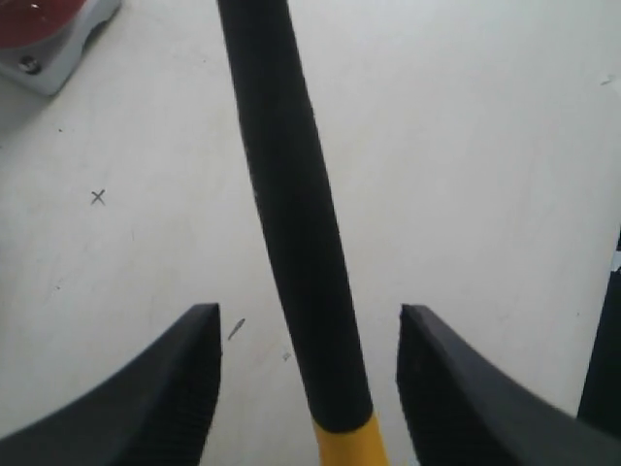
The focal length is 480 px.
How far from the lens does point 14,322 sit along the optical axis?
0.812 feet

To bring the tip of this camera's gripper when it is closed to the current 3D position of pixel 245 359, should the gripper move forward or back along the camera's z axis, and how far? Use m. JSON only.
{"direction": "forward", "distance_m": 0.146}

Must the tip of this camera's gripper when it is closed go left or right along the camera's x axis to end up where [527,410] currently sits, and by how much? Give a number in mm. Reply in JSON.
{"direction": "right", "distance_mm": 32}

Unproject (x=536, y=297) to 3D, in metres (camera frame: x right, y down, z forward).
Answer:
(0.143, 0.054, 0.304)

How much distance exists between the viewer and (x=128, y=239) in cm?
26.5

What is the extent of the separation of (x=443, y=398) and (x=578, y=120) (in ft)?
1.01

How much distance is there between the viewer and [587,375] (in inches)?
11.89

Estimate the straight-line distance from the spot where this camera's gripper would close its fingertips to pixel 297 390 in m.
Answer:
0.16

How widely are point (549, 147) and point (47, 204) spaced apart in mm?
313

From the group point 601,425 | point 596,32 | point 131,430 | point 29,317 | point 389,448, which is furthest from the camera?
point 596,32

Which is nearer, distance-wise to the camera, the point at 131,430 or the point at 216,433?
the point at 131,430

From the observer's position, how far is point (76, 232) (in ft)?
0.85

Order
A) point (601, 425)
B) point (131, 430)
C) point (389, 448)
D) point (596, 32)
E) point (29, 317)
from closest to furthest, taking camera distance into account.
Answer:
point (131, 430) < point (29, 317) < point (389, 448) < point (601, 425) < point (596, 32)

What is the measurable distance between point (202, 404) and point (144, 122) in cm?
21.2

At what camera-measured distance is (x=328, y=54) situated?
30.7 centimetres

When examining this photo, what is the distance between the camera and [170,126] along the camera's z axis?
28.0cm

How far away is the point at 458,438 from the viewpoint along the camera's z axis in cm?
8.0

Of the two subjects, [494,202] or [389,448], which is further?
[494,202]

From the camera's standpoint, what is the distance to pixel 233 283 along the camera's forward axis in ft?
0.89

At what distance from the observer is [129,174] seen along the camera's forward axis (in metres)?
0.27

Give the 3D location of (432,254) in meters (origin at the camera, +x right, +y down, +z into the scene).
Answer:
(0.076, 0.027, 0.296)

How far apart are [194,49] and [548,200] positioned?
246 mm

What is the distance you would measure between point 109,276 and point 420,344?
0.21 metres

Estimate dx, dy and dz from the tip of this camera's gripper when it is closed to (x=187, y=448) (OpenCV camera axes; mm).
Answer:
(-25, 14, -26)

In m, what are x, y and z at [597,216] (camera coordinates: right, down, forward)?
(0.192, 0.004, 0.322)

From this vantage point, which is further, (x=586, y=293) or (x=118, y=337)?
(x=586, y=293)

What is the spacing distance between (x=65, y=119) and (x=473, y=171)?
248 millimetres
